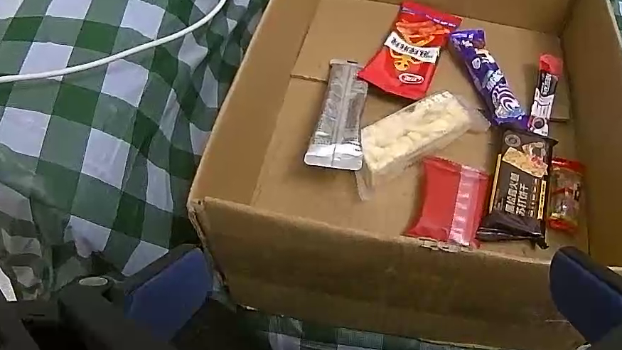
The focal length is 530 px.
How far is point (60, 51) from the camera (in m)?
0.309
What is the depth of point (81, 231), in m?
0.278
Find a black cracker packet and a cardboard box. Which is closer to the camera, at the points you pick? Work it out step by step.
Black cracker packet: at (521, 181), depth ~ 40.5 cm
Cardboard box: at (296, 245), depth ~ 29.2 cm
Depths: 29.2 < 40.5
Answer: cardboard box
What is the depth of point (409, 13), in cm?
54.0
